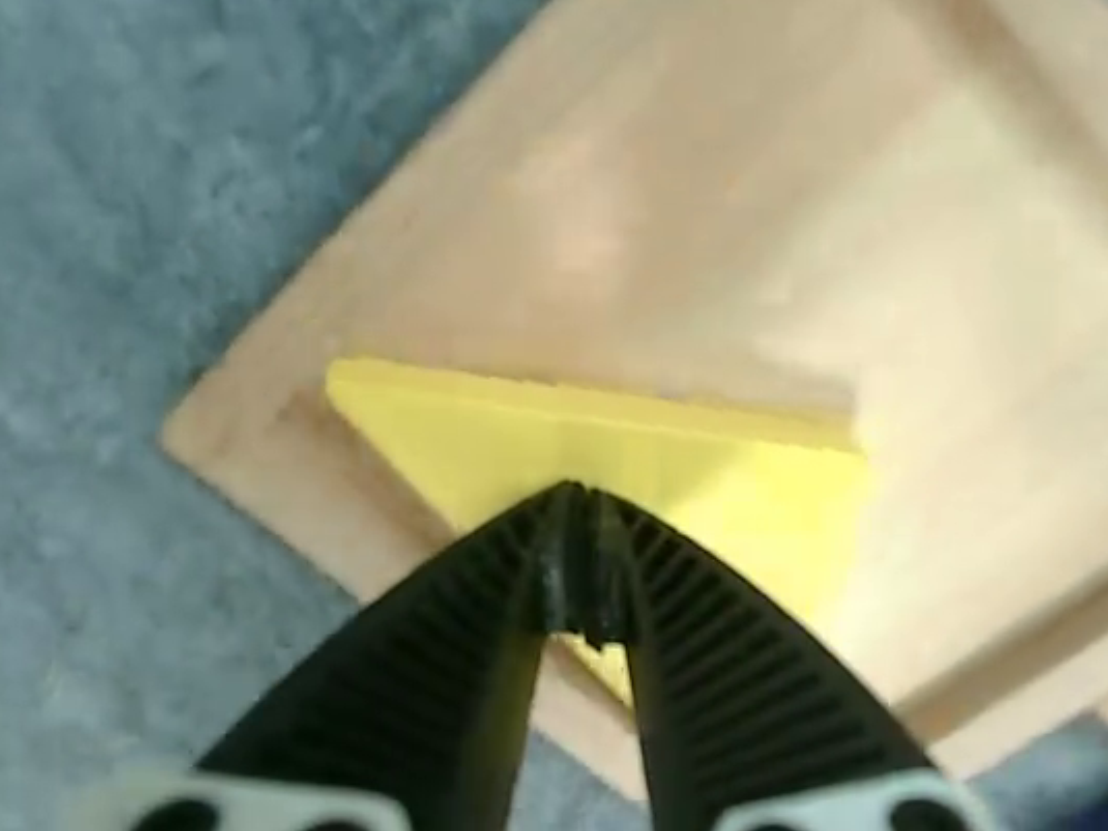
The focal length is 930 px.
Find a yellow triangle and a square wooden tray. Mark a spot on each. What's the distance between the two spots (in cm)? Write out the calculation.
Yellow triangle: pixel (665, 459), depth ≈ 12.2 cm
Square wooden tray: pixel (997, 235), depth ≈ 11.7 cm
Offset in the image plane ≈ 5.0 cm
Depth offset = 12.2 − 11.7 = 0.5 cm
Total distance = √(offset in the image plane² + depth offset²) = √(5.0² + 0.5²) = 5.0 cm
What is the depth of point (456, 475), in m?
0.124
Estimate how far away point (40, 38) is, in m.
0.112
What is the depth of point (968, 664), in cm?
14.3
